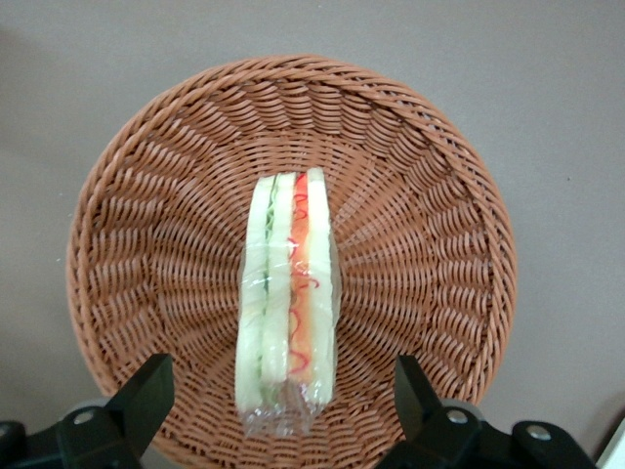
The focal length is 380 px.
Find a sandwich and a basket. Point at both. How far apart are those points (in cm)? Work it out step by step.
Sandwich: at (287, 292), depth ≈ 18.9 cm
Basket: at (421, 245), depth ≈ 27.8 cm
Difference in the image plane ≈ 9.4 cm
Depth difference = 27.8 - 18.9 = 8.9 cm
Total distance = √(difference in the image plane² + depth difference²) = √(9.4² + 8.9²) = 12.9 cm
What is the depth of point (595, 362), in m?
0.301
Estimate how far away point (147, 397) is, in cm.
12.6
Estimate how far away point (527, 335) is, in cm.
30.0
